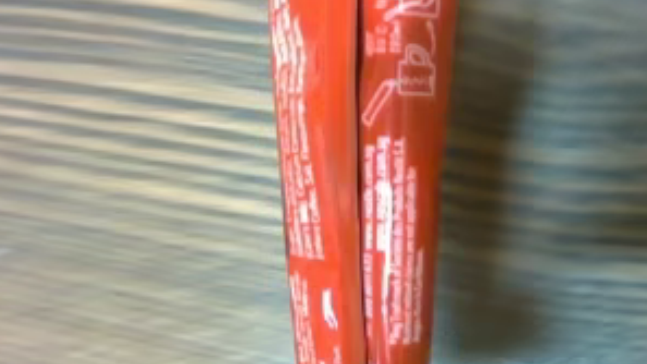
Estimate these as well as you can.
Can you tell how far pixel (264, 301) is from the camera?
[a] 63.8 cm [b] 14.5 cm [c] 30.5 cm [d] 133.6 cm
[b]
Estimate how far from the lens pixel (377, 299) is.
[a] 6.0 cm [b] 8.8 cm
[b]
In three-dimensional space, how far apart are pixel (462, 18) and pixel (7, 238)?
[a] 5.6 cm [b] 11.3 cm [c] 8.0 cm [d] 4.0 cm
[b]
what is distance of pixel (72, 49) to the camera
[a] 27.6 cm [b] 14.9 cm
[b]
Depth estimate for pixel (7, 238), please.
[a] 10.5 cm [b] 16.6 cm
[b]
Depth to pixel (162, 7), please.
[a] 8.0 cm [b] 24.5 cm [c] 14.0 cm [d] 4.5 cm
[c]
